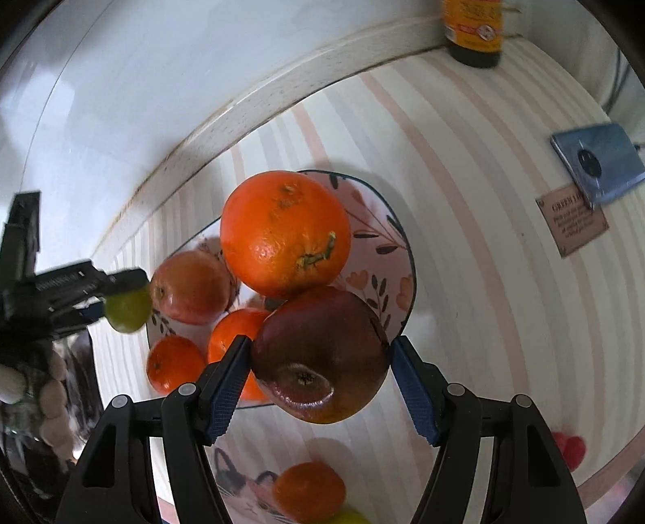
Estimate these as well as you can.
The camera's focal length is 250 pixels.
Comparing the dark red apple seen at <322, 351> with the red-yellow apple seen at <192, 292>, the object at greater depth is the red-yellow apple.
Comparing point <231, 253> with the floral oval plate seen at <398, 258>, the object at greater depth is the floral oval plate seen at <398, 258>.
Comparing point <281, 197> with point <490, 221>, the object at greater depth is point <490, 221>.
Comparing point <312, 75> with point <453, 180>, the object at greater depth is point <312, 75>.
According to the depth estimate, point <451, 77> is 17.5 centimeters from the camera.
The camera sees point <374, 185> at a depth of 18.7 centimeters.
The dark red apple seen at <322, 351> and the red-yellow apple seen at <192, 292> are 12.4 centimeters apart.
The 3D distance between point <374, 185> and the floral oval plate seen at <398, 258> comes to 7.0 centimeters.
